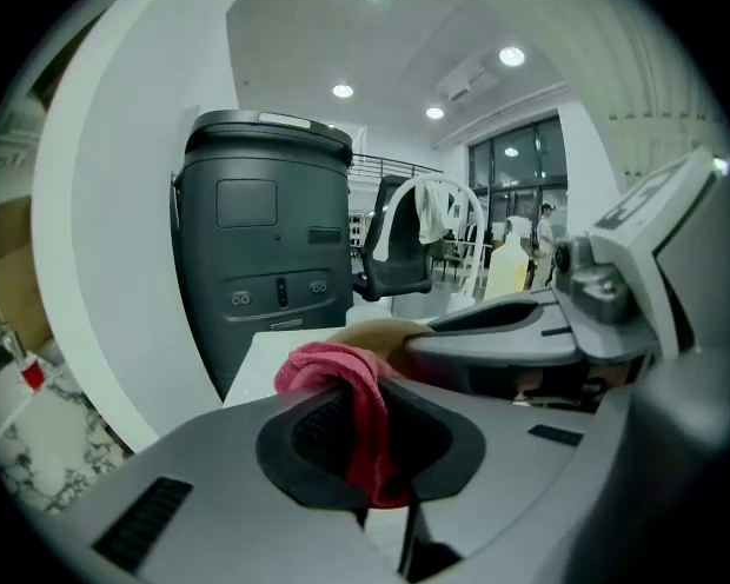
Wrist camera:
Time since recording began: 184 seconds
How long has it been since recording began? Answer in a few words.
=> 184 seconds
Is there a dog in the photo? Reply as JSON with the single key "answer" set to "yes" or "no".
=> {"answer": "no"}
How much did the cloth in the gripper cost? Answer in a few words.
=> Can't tell from the photo.
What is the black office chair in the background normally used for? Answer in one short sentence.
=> It is used for sitting on, usually at a desk.
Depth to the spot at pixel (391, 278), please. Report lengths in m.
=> 0.962
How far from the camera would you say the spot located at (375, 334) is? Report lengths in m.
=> 0.127
